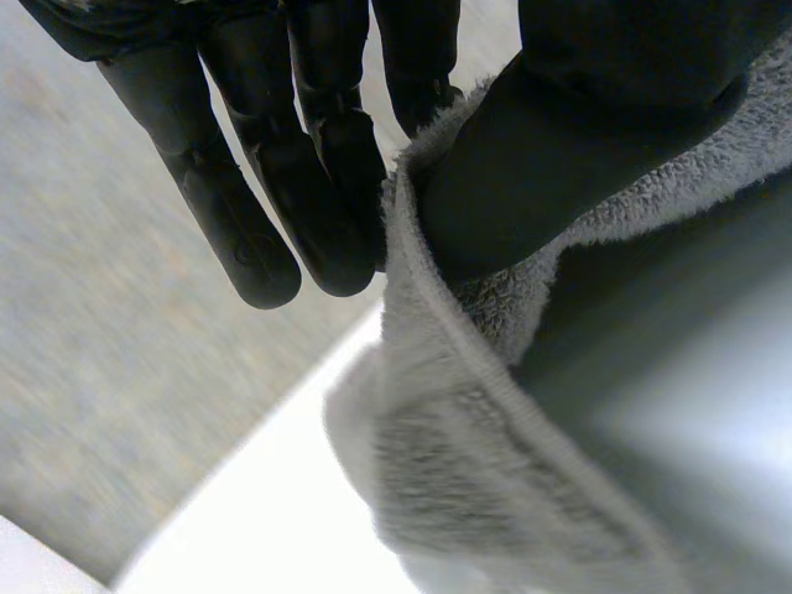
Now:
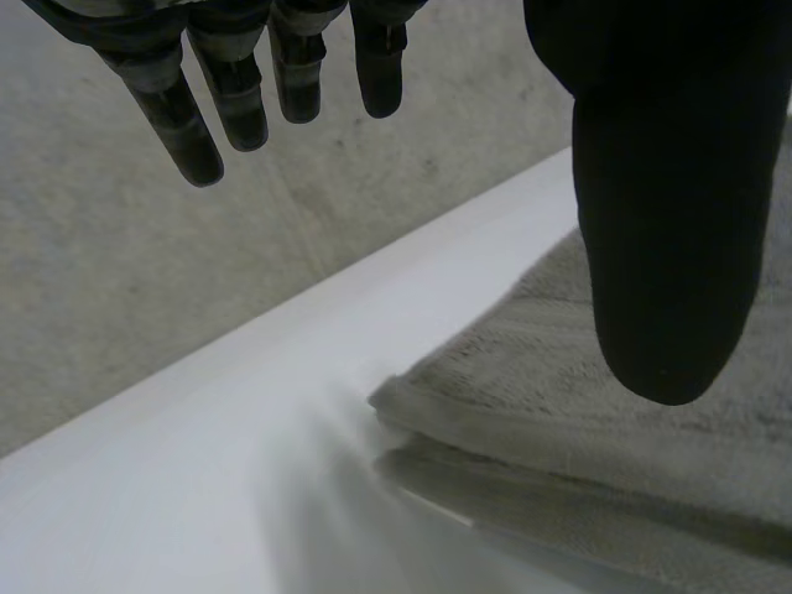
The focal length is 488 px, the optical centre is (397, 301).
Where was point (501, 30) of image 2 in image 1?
out of view
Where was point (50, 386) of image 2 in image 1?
[234, 396]
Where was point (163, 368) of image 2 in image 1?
[328, 353]
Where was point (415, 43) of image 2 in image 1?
out of view
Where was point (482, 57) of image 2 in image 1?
out of view
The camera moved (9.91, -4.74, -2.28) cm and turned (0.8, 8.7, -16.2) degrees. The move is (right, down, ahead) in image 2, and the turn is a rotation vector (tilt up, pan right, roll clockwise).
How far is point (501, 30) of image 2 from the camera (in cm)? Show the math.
Match in image 1: out of view, so can't triangulate
Estimated depth ≈ 71.9 cm
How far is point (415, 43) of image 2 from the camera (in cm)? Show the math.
Match in image 1: out of view, so can't triangulate
Estimated depth ≈ 66.3 cm
